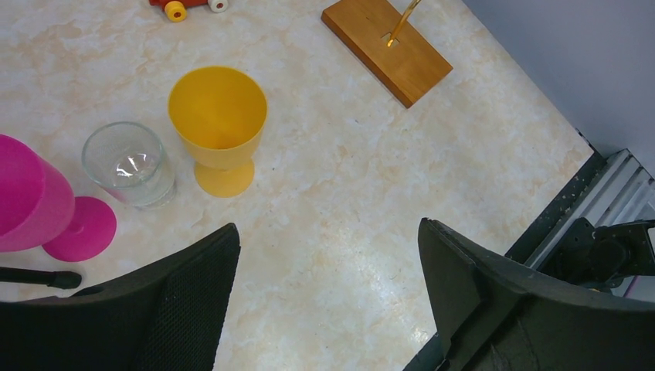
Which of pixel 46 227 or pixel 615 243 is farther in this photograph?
pixel 615 243

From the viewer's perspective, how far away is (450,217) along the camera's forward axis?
1.670 feet

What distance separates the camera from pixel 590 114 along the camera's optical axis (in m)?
0.65

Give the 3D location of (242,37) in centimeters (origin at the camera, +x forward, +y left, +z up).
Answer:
(51.0, 13.9, 22.7)

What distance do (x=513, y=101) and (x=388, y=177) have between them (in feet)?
1.04

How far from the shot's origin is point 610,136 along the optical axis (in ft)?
2.15

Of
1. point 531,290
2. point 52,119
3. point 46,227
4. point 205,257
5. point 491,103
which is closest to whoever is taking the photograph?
point 531,290

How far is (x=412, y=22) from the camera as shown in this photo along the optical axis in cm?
61.4

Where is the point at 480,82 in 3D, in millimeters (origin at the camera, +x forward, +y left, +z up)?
(613, -272, 191)

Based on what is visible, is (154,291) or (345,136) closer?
(154,291)

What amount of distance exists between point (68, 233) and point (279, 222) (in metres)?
0.23

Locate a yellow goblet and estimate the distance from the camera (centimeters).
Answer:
[219, 116], 35.9 centimeters

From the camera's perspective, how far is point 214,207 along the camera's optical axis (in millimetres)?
423

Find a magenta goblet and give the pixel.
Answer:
[31, 205]

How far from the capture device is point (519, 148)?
23.16 inches

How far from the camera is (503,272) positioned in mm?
88

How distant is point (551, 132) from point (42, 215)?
29.21 inches

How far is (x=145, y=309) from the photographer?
0.07 metres

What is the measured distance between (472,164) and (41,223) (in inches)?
21.45

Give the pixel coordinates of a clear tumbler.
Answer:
(127,164)
